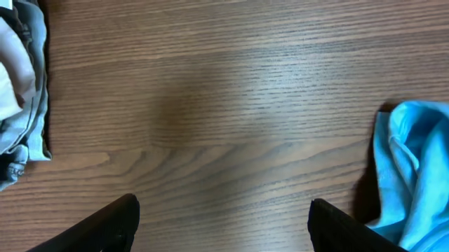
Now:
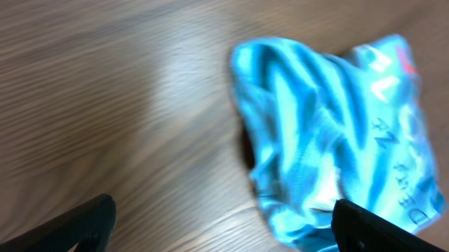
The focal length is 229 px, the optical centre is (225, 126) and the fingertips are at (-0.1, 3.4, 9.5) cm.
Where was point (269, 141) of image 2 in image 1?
[402, 206]
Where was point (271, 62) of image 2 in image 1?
[436, 130]
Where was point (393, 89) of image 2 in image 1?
out of view
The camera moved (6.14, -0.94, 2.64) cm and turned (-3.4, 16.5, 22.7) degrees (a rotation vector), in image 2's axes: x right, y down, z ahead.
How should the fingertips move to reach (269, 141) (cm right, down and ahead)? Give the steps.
Match in image 1: (402, 206)
Lens distortion: small
With the camera's turn undone = (402, 206) rotated by (3.4, -16.5, -22.7) degrees = (325, 130)
Parallax in x = 325 − 269 = 56 px
Pixels from centre = 325 − 225 = 100 px
Depth = (focal length × move right − pixels from centre × move ahead) ÷ parallax = (229 × 6.14 − 100 × 2.64) ÷ 56 = (1406.06 − 264) ÷ 56 = 1142.06 ÷ 56 = 20.4 cm
Right of the camera = (x − centre x) × depth ÷ focal length = (269 − 225) × 20.4 ÷ 229 = 3.9 cm
Down from the camera = (y − centre y) × depth ÷ focal length = (141 − 126) × 20.4 ÷ 229 = 1.3 cm
From the fingertips = (right, down, depth) − fingertips = (3.9, 1.3, 20.4) − (-0.1, 3.4, 9.5) = (4.0, -2.1, 10.9) cm
Between the fingers? no
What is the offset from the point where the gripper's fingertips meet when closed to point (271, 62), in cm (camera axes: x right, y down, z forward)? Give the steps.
Match in image 1: (436, 130)
Lens distortion: small
With the camera's turn undone = (436, 130) rotated by (3.4, -16.5, -22.7) degrees = (326, 61)
Parallax in x = 326 − 271 = 55 px
Pixels from centre = 326 − 225 = 101 px
Depth = (focal length × move right − pixels from centre × move ahead) ÷ parallax = (229 × 6.14 − 101 × 2.64) ÷ 55 = (1406.06 − 266.64) ÷ 55 = 1139.42 ÷ 55 = 20.7 cm
Right of the camera = (x − centre x) × depth ÷ focal length = (271 − 225) × 20.7 ÷ 229 = 4.2 cm
Down from the camera = (y − centre y) × depth ÷ focal length = (62 − 126) × 20.7 ÷ 229 = -5.8 cm
From the fingertips = (right, down, depth) − fingertips = (4.2, -5.8, 20.7) − (-0.1, 3.4, 9.5) = (4.3, -9.2, 11.2) cm
Between the fingers? no
